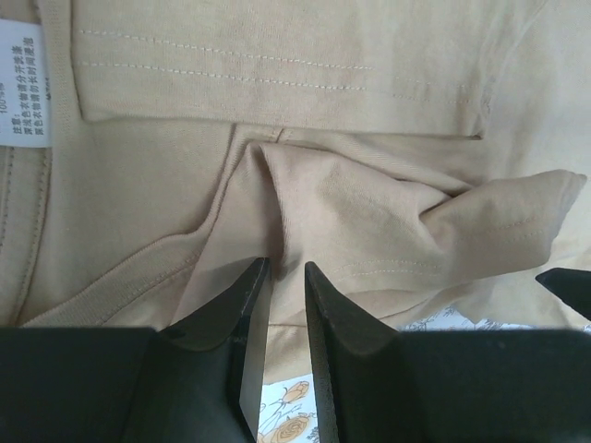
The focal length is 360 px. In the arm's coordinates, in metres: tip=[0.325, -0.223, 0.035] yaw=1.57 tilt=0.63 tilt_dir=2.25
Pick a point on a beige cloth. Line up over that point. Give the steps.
Beige cloth: pixel (364, 140)
Going straight down, the gripper lands at: (284, 267)
Offset right in the image: about 0.048 m
Offset up in the image: about 0.043 m
Image right, in the arm's axes = (cos(yaw), sin(yaw)) = (cos(1.57), sin(1.57)) = (0.001, 1.000)
Image up, in the arm's axes = (-sin(yaw), cos(yaw)) = (-1.000, 0.001)
Move = offset right * image right + offset up * image up = 0.048 * (0.001, 1.000) + 0.043 * (-1.000, 0.001) = (-0.043, 0.048) m
Target = tip + move = (0.325, -0.223) + (-0.043, 0.048) = (0.282, -0.175) m
Distance to move = sqrt((-0.043)^2 + 0.048^2) = 0.064 m
Lined up already (within 0.02 m)? 0.064 >= 0.02, so no
